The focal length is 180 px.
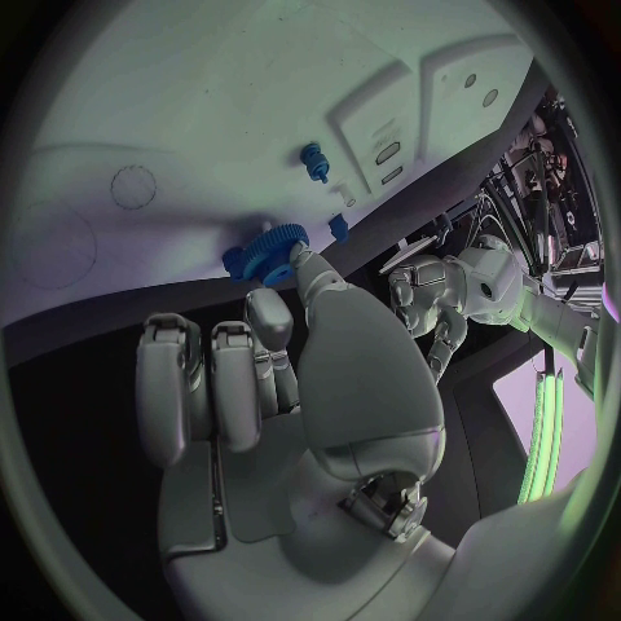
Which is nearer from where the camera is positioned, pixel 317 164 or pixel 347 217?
pixel 317 164

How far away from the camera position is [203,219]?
0.10 m

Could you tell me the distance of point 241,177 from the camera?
3.40 inches

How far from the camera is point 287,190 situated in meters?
0.12

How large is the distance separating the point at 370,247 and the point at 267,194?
381mm

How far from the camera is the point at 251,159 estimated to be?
7.9 cm

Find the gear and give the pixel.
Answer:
(265, 250)

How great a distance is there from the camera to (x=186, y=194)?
0.07 meters

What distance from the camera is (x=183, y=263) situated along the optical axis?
0.12m

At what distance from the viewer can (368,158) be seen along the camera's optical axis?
107mm

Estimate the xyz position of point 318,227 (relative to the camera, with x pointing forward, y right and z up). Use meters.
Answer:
(0.194, 0.015, 0.078)

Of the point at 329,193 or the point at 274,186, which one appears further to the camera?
the point at 329,193

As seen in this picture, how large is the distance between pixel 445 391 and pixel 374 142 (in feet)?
8.38

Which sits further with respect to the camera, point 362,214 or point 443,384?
point 443,384

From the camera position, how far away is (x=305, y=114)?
68 millimetres

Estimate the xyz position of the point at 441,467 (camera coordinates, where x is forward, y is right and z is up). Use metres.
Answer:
(1.006, 1.185, -1.100)

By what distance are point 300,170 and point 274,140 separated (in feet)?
0.10
